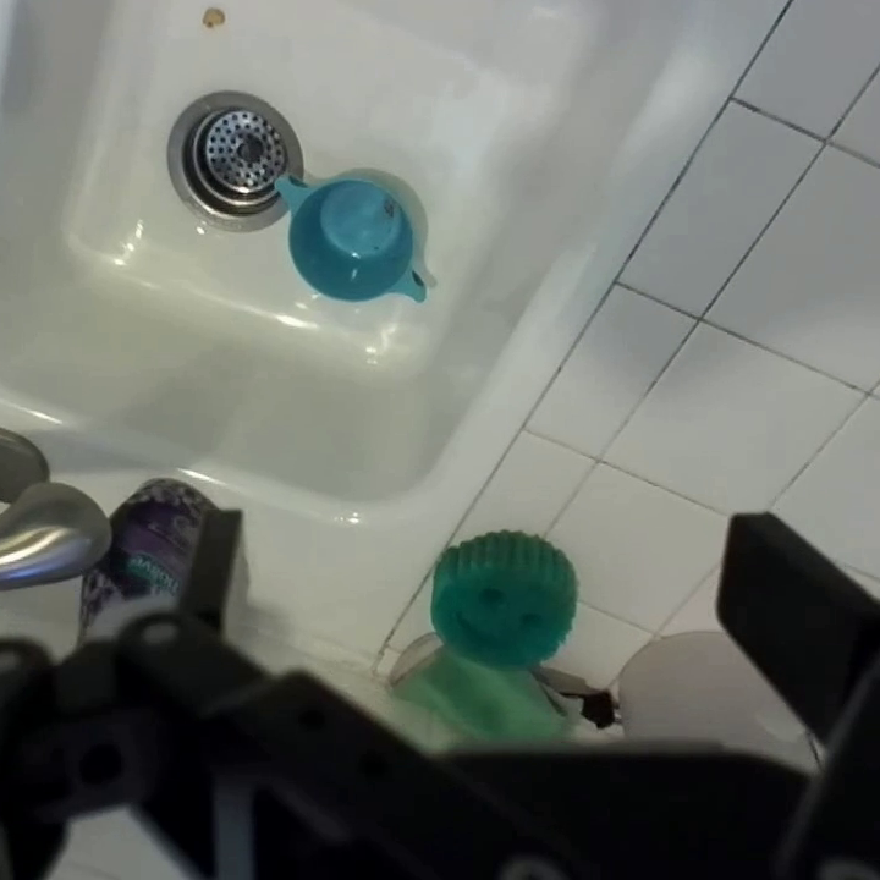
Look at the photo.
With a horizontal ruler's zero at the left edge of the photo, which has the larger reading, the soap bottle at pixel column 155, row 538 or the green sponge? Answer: the green sponge
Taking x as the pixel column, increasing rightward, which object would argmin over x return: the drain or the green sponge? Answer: the drain
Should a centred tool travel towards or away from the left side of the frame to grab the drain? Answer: towards
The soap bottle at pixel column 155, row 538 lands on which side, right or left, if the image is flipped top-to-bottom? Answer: left
